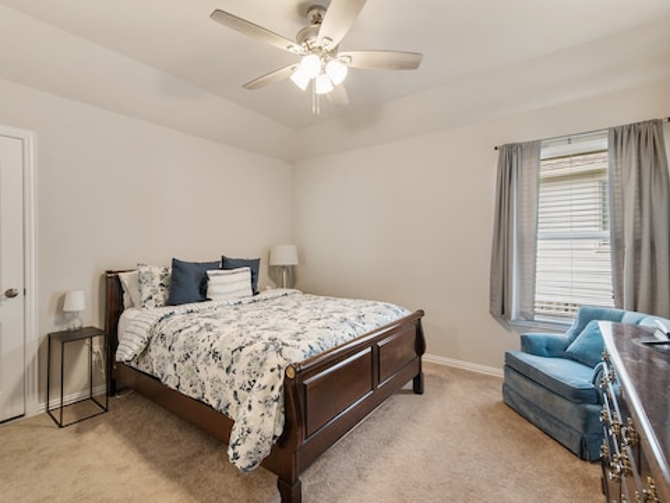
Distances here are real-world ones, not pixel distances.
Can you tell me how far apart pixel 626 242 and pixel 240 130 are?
12.7ft

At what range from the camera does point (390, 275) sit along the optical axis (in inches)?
159

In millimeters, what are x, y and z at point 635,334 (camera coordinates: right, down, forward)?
(1440, 398, 1623)

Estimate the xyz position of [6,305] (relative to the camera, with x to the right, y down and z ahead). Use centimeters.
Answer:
(-248, 41, 251)

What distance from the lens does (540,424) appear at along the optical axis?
2.32 meters

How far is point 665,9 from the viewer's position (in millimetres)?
2190

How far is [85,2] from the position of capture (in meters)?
2.08

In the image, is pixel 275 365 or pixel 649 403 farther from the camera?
pixel 275 365

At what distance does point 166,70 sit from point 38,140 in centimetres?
116

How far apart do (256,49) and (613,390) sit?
302cm

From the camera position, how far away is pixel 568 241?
313 cm

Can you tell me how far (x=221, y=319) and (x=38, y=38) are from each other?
2319 mm

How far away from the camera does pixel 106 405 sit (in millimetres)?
2745

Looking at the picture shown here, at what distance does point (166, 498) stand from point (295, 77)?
8.26 feet

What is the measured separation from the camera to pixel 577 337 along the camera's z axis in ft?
8.44

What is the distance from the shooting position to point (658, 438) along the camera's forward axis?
0.76 metres

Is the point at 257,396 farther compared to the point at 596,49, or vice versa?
the point at 596,49

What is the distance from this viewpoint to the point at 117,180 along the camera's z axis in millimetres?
3113

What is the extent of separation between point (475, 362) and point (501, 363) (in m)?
0.25

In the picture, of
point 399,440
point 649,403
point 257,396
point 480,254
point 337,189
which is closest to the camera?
point 649,403

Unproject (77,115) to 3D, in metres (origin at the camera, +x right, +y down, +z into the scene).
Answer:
(-2.20, -1.16, 2.84)

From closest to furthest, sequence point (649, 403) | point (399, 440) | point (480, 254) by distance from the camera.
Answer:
point (649, 403), point (399, 440), point (480, 254)

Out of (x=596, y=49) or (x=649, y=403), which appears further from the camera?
(x=596, y=49)
